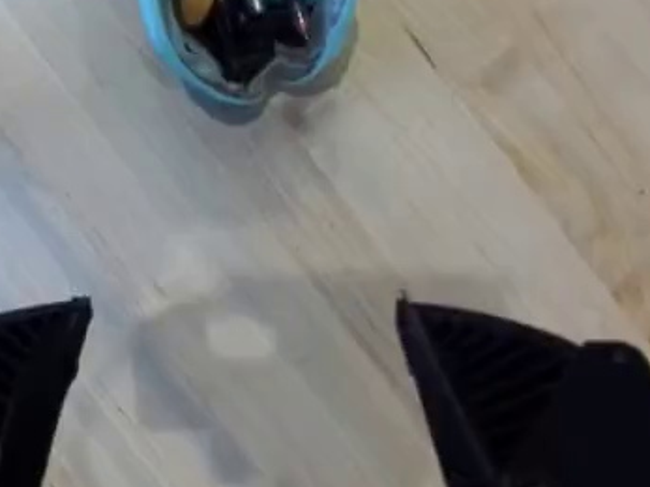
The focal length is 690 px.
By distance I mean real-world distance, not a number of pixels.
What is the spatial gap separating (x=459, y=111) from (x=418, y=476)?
217 mm

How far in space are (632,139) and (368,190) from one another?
15.7 centimetres

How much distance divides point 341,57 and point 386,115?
43 millimetres

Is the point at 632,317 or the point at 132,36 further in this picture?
the point at 632,317

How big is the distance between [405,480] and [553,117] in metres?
0.231

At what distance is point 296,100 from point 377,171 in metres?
0.064

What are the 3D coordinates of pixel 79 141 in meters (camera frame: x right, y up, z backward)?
(-0.146, 0.061, -0.395)

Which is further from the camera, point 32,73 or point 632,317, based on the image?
point 632,317

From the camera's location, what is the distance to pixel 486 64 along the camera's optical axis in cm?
42.0

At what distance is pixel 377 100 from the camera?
413 millimetres

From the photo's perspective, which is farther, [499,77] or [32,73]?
[499,77]

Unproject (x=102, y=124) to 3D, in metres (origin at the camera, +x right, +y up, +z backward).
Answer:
(-0.133, 0.071, -0.397)

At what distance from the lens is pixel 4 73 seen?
39.1 cm

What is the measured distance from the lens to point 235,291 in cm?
40.4

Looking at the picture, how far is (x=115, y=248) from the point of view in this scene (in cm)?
39.7

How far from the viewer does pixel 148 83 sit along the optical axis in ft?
1.312

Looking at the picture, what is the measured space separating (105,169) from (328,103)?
0.138m

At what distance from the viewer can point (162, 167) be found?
1.313ft

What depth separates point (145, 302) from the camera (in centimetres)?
39.8

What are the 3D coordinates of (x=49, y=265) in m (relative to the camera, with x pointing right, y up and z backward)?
(-0.164, -0.013, -0.393)

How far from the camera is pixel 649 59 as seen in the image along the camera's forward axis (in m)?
0.430
